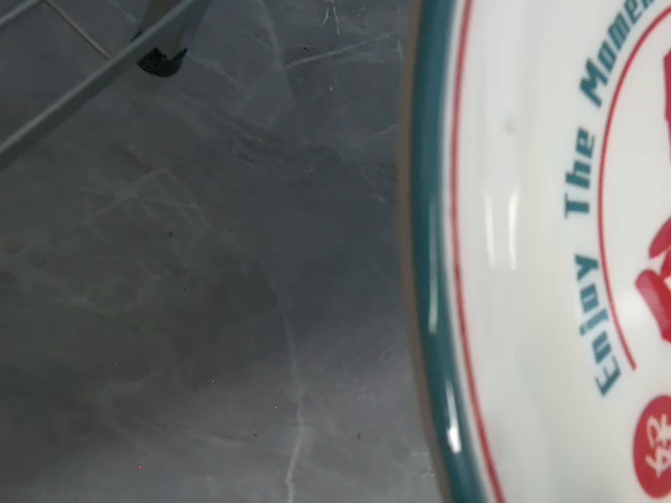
Q1. Need to know the nearer one: the spot at pixel (562, 228) or the spot at pixel (338, 370).
A1. The spot at pixel (562, 228).

Q2. Need to know the nearer one: the spot at pixel (527, 175) or the spot at pixel (264, 148).
A2. The spot at pixel (527, 175).

Q3. Need to know the nearer one: the spot at pixel (614, 22) or the spot at pixel (294, 36).
A3. The spot at pixel (614, 22).

Q4. Work out how far the spot at pixel (627, 92) is from the camera's viewpoint.
A4. 9.9 centimetres.

Q5. Compute the norm of the vector from the spot at pixel (294, 36) to the spot at pixel (562, 228).
A5. 20.2 centimetres.

Q6. Could you work out the distance between the spot at pixel (338, 370) and the spot at pixel (264, 148)?
A6. 8.7 centimetres.

